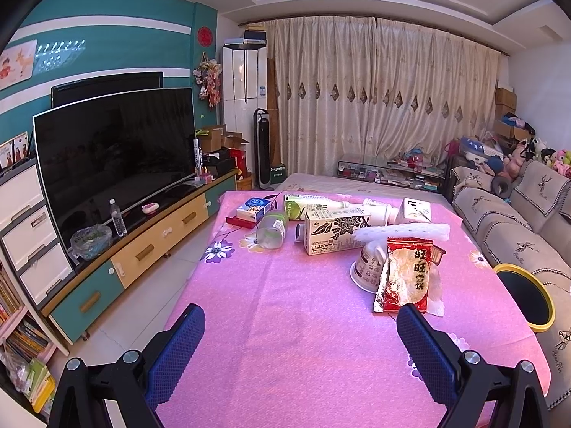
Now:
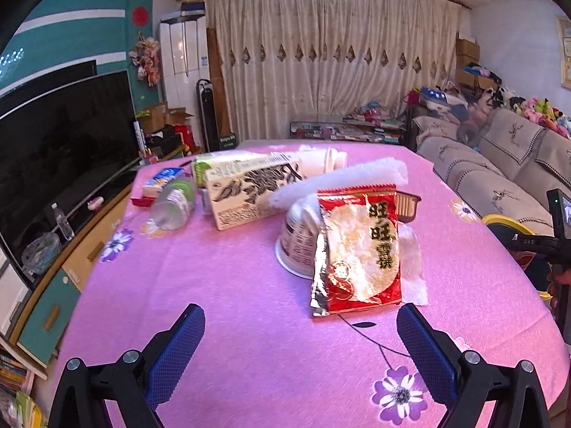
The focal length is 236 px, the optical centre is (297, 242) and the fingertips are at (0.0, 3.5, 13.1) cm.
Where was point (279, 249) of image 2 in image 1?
[353, 273]
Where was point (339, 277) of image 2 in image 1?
[392, 290]
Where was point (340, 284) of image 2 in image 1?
[392, 294]
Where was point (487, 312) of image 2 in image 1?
[483, 327]
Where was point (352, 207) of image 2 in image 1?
[406, 250]
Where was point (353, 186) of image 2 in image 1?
[408, 237]
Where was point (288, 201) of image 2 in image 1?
[365, 242]
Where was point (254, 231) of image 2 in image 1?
[334, 259]
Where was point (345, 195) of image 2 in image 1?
[403, 242]
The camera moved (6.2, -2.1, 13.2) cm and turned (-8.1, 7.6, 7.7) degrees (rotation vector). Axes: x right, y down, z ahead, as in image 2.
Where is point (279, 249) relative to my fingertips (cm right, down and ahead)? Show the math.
In image 1: (353, 273)
Lens distortion: small
With the camera's turn undone = (353, 273) rotated by (8.1, -7.6, -7.7) degrees = (322, 234)
Parallax in x = 322 - 279 = 43 px
Pixels from centre = 322 - 297 = 25 px
Depth = (focal length × move right - pixels from centre × move ahead) / parallax = (236 × 6.2 - 25 × 13.2) / 43 = (1463.2 - 330) / 43 = 1133.2 / 43 = 26.4 cm
Right of the camera = (x - centre x) × depth / focal length = (279 - 297) × 26.4 / 236 = -2.0 cm
Down from the camera = (y - centre y) × depth / focal length = (249 - 242) × 26.4 / 236 = 0.8 cm
Offset = (right, down, depth) - fingertips = (-2.0, 0.8, 26.4) - (0.0, 3.5, 13.1) = (-2.0, -2.7, 13.3) cm
Between the fingers? no
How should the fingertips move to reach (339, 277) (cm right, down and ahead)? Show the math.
In image 1: (392, 290)
Lens distortion: too large to triangulate
Depth by eye ≈ 19.2 cm
Right of the camera = (x - centre x) × depth / focal length = (339 - 297) × 19.2 / 236 = 3.4 cm
Down from the camera = (y - centre y) × depth / focal length = (277 - 242) × 19.2 / 236 = 2.8 cm
Offset = (right, down, depth) - fingertips = (3.4, 2.8, 19.2) - (0.0, 3.5, 13.1) = (3.4, -0.7, 6.1) cm
Between the fingers? no
